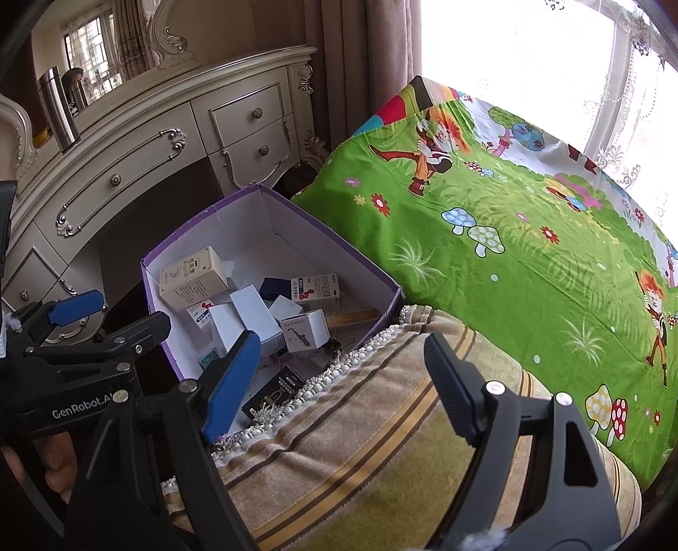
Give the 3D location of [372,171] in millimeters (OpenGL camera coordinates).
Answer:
(43, 135, -365)

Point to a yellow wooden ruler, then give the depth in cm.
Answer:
[351,318], 33.4 cm

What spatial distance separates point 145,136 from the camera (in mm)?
386

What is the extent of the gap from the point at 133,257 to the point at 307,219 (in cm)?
100.6

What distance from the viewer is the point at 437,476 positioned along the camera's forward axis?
0.304 feet

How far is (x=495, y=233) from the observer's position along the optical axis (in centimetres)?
32.4

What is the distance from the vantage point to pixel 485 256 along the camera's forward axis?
29.8 centimetres

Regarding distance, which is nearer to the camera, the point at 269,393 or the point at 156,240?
the point at 269,393

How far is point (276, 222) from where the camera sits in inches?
17.80

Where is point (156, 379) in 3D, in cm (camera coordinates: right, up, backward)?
(-73.2, -45.6, -75.0)

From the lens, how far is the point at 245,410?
26.1cm

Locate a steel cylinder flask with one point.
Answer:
[59, 112]

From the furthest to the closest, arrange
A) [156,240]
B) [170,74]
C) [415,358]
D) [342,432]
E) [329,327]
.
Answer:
[156,240], [170,74], [329,327], [415,358], [342,432]

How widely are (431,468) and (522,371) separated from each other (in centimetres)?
12.3

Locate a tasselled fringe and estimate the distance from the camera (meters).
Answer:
(341, 368), 0.179 meters

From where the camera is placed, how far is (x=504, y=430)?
0.159ft

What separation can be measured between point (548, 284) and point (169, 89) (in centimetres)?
73.4

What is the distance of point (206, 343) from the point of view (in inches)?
13.39

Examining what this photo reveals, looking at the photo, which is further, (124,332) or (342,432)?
(342,432)

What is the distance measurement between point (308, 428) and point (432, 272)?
21.8 cm
